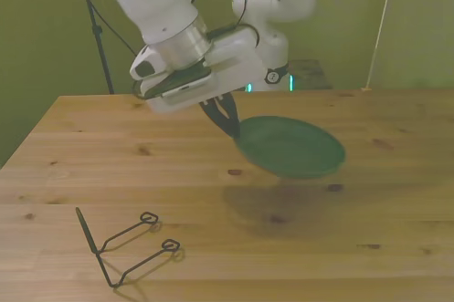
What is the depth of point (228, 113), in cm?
58.1
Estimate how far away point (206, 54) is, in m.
0.506
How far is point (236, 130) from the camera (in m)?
0.603
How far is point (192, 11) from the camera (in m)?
0.479
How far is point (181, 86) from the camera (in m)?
0.548
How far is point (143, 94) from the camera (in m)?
0.560
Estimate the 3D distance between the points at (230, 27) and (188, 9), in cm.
6.2
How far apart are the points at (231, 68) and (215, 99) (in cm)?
7.0
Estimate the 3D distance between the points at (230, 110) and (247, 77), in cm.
7.6
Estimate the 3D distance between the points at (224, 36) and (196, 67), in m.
0.060
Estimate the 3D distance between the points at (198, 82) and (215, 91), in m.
0.029
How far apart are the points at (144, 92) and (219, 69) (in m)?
0.126
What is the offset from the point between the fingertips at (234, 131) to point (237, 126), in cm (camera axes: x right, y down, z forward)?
0.6, -1.0, -1.0
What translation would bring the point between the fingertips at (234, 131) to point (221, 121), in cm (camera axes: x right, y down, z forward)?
-2.3, -1.8, -2.7
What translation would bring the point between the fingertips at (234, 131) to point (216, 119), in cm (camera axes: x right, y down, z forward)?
-3.0, -2.2, -2.9
